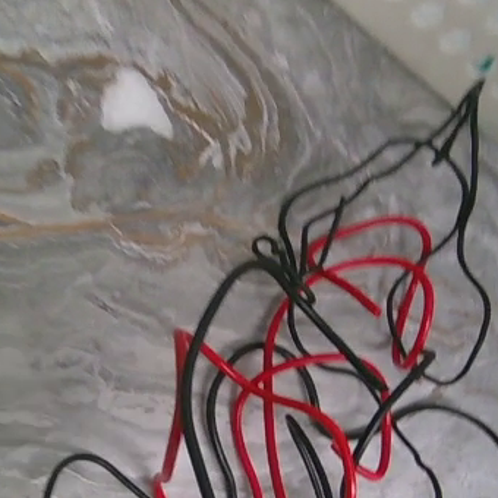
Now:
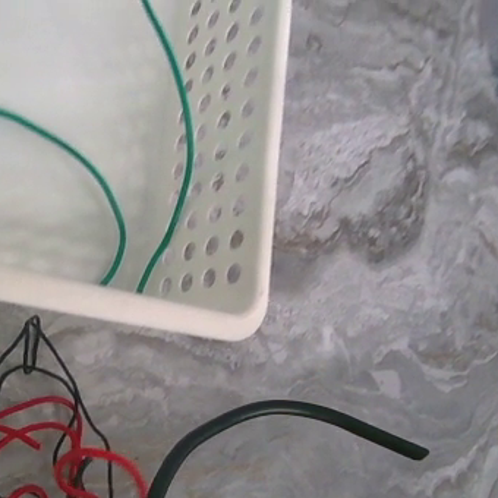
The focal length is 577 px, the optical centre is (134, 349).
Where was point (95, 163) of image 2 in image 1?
out of view
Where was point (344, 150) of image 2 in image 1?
out of view
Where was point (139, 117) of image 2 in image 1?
out of view
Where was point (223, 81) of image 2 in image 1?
out of view
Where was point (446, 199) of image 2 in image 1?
out of view
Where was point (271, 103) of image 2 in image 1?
out of view
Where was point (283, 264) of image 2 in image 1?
out of view
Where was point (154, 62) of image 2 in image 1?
out of view
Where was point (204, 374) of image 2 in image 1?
out of view
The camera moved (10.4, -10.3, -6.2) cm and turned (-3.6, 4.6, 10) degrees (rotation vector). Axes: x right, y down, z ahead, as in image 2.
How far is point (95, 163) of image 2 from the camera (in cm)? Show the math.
In image 1: out of view, so can't triangulate
Depth by eye: about 27.9 cm
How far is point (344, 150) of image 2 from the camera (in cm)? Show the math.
In image 1: out of view, so can't triangulate
Depth by eye: about 38.7 cm
